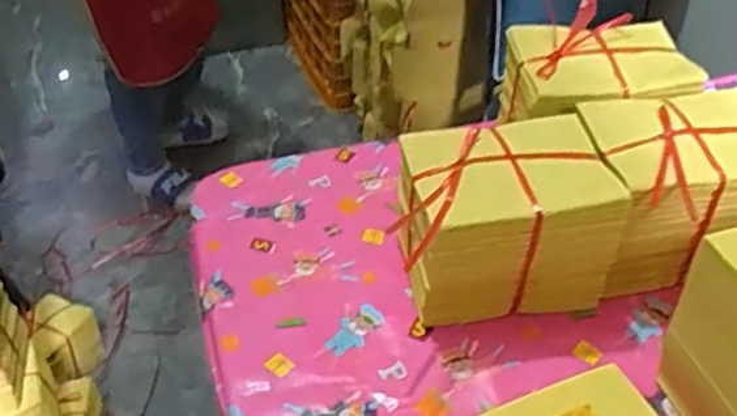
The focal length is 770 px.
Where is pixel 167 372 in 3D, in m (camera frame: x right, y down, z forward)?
(-0.392, 0.320, 1.510)

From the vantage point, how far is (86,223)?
1883mm

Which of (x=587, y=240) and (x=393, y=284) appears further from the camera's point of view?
(x=393, y=284)

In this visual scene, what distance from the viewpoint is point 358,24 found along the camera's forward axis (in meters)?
1.864

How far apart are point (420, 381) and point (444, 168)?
0.174 meters

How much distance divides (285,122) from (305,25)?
275 millimetres

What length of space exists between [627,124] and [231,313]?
0.380 metres

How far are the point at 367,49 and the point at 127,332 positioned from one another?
2.681 feet

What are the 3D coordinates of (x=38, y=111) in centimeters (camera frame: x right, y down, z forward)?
(-90.2, -26.2, 211.2)

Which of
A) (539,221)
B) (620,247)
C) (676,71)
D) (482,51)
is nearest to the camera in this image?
(539,221)

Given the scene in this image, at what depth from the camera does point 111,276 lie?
1.748 meters

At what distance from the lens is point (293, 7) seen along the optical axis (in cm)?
212.2

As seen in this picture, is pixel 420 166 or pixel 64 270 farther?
pixel 64 270

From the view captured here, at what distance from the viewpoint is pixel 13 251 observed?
6.011 ft

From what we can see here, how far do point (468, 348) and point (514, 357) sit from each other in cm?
3.8

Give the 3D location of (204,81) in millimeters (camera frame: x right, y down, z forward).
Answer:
(-487, -374, 2293)

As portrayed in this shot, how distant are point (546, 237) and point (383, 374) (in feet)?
0.566

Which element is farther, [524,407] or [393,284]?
[393,284]

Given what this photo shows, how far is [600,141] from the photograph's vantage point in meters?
0.654

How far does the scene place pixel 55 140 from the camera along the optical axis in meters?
2.147

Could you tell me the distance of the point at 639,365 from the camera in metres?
0.646

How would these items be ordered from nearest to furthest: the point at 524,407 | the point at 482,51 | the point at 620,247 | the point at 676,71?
the point at 524,407, the point at 620,247, the point at 676,71, the point at 482,51

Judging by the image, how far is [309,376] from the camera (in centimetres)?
63.2
